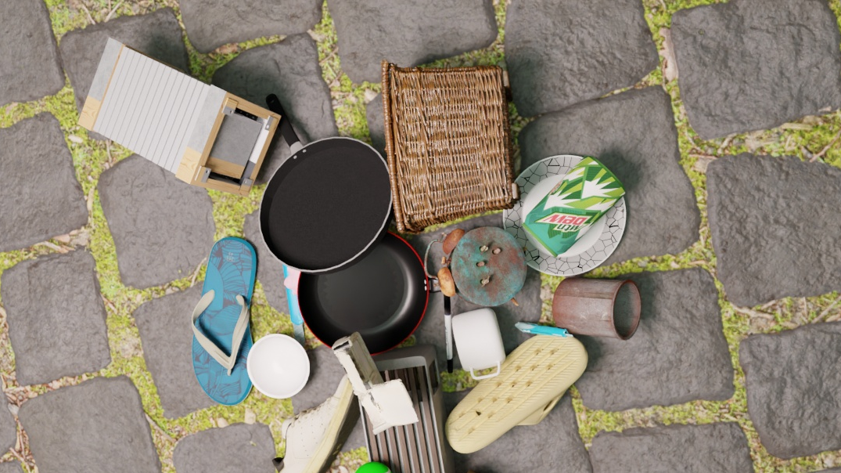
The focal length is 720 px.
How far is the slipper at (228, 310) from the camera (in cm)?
123.0
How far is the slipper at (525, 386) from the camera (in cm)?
114.5
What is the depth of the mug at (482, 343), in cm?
113.4
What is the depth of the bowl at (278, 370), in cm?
122.7
